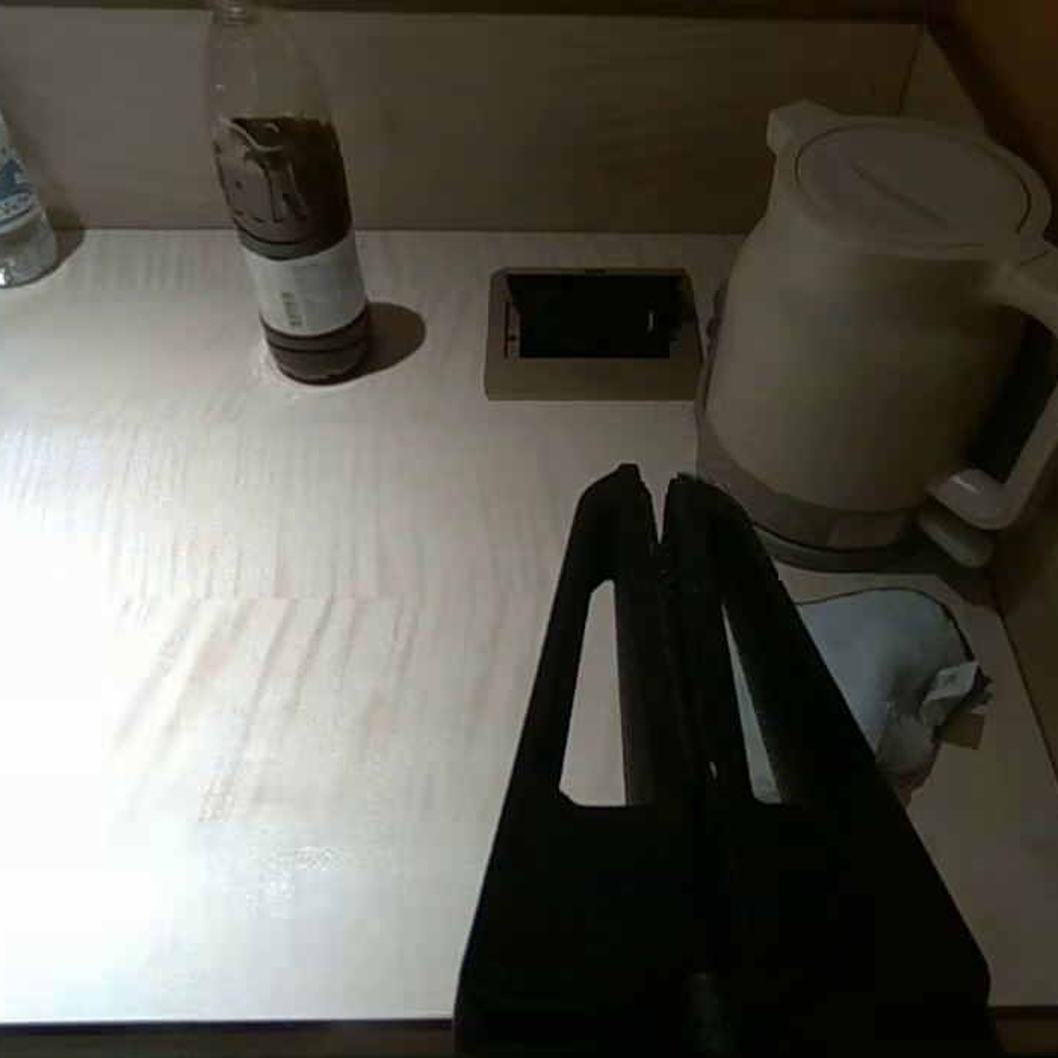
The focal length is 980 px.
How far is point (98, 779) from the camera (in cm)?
43.2
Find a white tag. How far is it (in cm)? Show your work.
Pixel: (313, 300)
Endpoints: (258, 295), (361, 279)
Apparent size = √((361 − 258)² + (295 − 279)²) = 104 px
Actual size ≈ 5.7 cm
Distance = focal length × actual size / apparent size = 980 × 5.7 / 104 = 53.7 cm
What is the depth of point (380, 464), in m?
0.555
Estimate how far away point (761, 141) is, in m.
0.641
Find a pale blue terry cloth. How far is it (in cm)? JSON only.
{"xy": [883, 632], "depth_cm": 42.1}
